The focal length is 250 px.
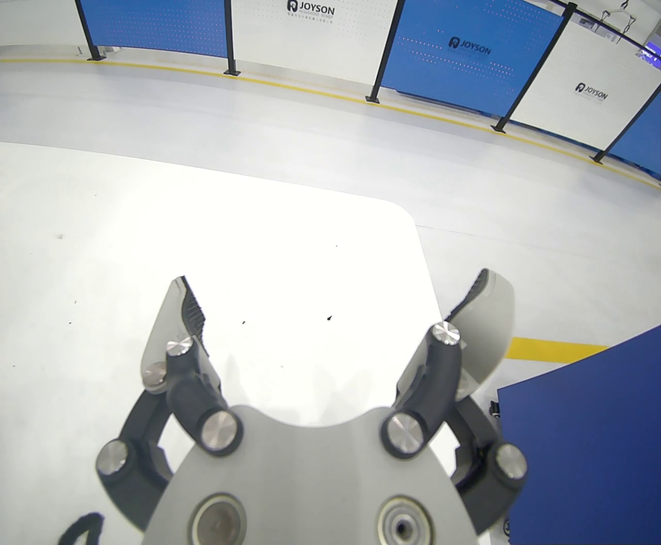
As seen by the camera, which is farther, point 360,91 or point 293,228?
point 360,91

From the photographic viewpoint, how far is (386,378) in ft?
0.801

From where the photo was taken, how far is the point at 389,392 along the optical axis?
235 mm

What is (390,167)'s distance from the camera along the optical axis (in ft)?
5.566

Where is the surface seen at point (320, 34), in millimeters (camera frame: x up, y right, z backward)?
(1965, 24, -2015)

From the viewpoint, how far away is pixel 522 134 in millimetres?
2547

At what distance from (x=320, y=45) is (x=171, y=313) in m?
2.774

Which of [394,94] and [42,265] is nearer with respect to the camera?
[42,265]

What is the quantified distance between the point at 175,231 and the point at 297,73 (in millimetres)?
2627

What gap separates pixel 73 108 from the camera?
1602 mm

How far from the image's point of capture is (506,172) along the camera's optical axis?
6.449 ft

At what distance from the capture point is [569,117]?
7.521 ft

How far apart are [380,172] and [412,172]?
10.04 inches

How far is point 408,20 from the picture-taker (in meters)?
1.886

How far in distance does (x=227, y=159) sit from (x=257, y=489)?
165.6 cm

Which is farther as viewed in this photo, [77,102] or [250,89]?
[250,89]

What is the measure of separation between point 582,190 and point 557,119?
2.876ft

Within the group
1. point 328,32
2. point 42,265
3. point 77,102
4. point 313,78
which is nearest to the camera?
point 42,265

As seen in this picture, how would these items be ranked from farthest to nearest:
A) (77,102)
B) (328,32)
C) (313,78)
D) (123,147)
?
(313,78) → (328,32) → (77,102) → (123,147)

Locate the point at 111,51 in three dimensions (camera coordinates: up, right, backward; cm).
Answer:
(210.4, -204.1, -223.6)

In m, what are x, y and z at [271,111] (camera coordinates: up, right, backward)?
(1.198, -0.370, -1.918)

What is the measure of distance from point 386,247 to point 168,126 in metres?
1.880

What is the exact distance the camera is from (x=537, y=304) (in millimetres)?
1184
